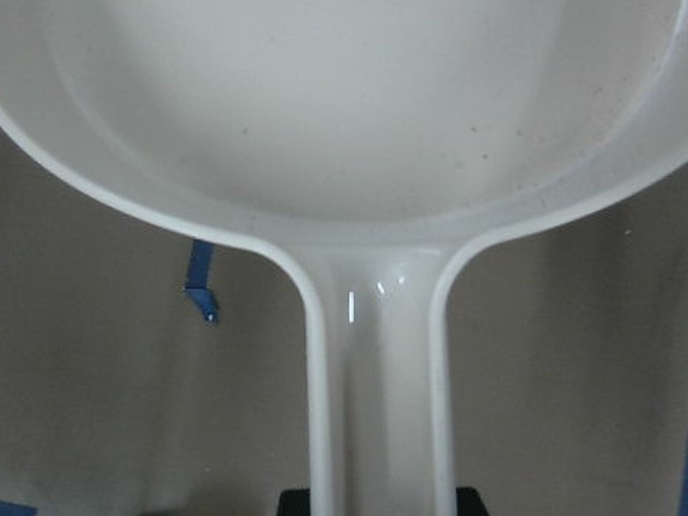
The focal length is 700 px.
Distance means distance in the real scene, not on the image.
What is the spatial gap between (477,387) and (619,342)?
0.059 meters

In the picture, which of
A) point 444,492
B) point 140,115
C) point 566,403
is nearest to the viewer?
point 444,492

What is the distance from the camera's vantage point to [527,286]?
0.285 metres

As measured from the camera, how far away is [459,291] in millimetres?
290

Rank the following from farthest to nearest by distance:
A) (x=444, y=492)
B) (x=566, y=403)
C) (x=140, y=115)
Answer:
(x=566, y=403), (x=140, y=115), (x=444, y=492)

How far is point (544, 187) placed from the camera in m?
0.191

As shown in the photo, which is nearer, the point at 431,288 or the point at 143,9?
the point at 431,288

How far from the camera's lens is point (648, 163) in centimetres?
15.9

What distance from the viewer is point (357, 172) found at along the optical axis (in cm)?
20.4

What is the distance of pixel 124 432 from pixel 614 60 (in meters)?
0.233

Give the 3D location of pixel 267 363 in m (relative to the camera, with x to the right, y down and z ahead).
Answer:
(-0.032, 0.044, 0.288)

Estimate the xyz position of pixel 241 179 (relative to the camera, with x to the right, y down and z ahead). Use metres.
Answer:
(-0.030, -0.023, 0.204)

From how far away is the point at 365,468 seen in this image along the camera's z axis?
0.470ft

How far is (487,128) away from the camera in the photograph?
204 millimetres

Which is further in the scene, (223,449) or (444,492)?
(223,449)

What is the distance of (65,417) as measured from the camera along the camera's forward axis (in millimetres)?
293

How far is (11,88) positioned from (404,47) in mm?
108

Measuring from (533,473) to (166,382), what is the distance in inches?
6.11

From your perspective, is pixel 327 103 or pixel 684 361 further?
pixel 684 361

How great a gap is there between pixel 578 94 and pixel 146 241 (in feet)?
0.587

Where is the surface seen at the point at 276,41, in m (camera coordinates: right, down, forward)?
(-0.020, -0.064, 0.207)

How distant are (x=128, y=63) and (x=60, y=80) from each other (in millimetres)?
20

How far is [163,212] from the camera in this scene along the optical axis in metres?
0.151
